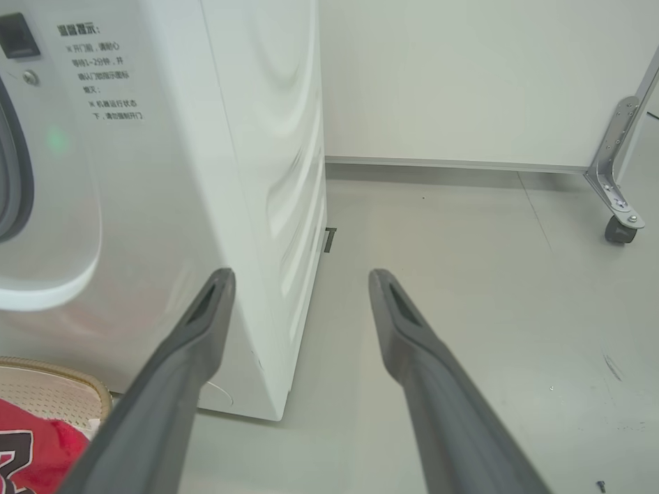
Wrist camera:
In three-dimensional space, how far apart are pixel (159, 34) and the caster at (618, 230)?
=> 886 mm
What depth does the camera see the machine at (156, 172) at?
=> 203 mm
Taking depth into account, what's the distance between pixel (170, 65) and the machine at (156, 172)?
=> 62 mm
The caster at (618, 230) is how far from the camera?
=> 751 mm
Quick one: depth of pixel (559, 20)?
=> 690 mm
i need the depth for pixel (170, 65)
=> 169 mm
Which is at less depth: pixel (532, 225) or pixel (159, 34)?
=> Pixel (159, 34)
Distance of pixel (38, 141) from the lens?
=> 218 mm
